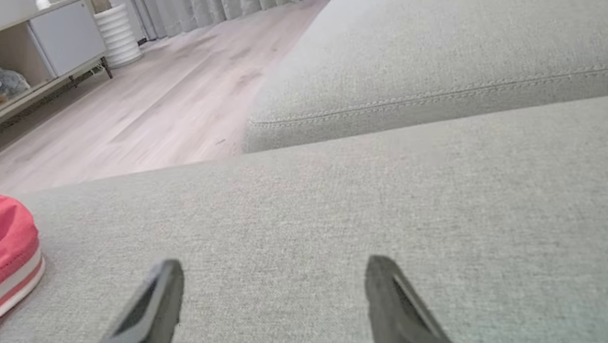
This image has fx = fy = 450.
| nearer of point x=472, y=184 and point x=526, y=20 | point x=472, y=184 |
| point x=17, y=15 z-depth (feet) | 8.8 |
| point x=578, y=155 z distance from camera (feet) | 0.8 |
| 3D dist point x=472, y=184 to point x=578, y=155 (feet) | 0.2 |
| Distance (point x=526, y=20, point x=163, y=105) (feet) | 5.7 |
